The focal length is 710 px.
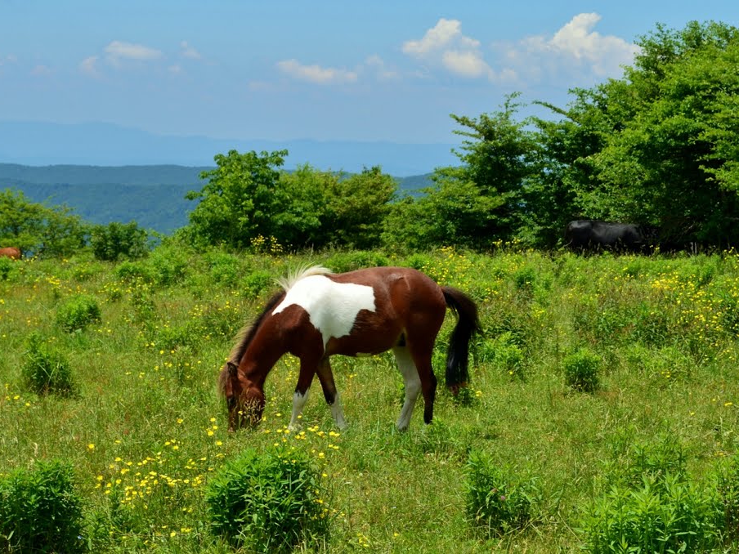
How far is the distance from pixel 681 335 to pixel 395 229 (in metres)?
33.4

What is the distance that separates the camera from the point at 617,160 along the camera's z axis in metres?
24.5

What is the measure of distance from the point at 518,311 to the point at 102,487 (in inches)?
303

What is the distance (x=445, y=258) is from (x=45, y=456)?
12.7 metres

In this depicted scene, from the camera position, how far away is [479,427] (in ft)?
26.1

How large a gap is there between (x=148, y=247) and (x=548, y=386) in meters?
57.6

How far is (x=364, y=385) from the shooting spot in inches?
376

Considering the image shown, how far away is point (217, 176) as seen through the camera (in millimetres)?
48106

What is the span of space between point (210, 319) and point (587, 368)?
250 inches

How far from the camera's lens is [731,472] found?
5.42 m

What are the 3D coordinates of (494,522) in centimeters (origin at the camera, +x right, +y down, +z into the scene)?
(99, 196, 562)

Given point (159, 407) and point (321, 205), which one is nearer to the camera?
point (159, 407)

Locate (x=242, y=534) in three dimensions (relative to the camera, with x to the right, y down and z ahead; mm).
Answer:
(-932, 1891, 5181)

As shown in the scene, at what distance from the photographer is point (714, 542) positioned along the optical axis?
5048 millimetres

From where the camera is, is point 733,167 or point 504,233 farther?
point 504,233

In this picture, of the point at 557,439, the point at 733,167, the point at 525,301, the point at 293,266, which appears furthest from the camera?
the point at 733,167

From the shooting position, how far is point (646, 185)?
23646mm

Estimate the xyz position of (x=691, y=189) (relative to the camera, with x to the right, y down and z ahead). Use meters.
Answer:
(10.39, -2.83, 22.75)

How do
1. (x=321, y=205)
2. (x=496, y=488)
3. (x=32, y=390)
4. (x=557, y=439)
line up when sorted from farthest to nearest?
(x=321, y=205), (x=32, y=390), (x=557, y=439), (x=496, y=488)

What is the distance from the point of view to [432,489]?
20.8 feet

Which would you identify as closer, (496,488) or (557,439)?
(496,488)

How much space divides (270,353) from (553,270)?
10140mm

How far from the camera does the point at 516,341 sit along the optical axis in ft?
36.1
